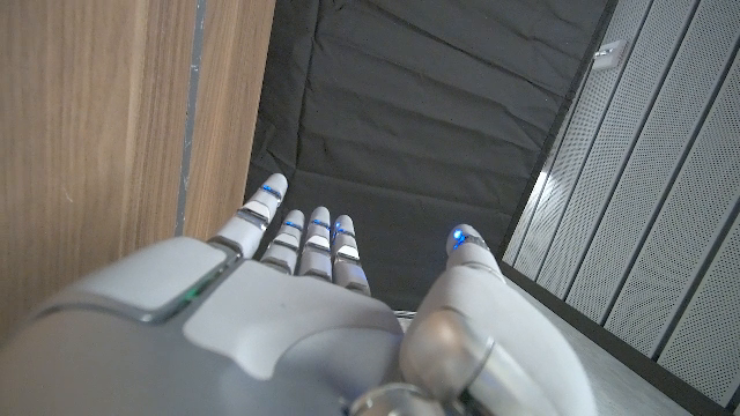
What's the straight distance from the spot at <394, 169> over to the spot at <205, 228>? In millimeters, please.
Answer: 487 millimeters
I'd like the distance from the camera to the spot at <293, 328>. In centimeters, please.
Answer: 6.1 centimeters
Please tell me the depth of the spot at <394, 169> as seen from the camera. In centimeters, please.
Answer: 72.0 centimeters
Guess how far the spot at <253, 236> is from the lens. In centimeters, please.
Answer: 10.0 centimeters
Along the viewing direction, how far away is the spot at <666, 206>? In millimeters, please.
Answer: 1062 millimeters
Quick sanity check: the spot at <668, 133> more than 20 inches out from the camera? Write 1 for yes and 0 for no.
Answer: 1
